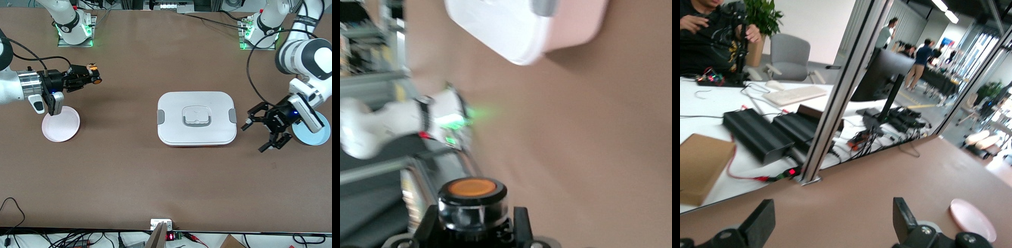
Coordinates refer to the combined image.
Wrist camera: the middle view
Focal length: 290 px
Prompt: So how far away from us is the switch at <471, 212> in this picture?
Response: 12.8 cm.

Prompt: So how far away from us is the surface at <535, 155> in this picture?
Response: 70.2 cm.

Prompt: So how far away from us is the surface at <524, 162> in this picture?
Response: 74.9 cm.

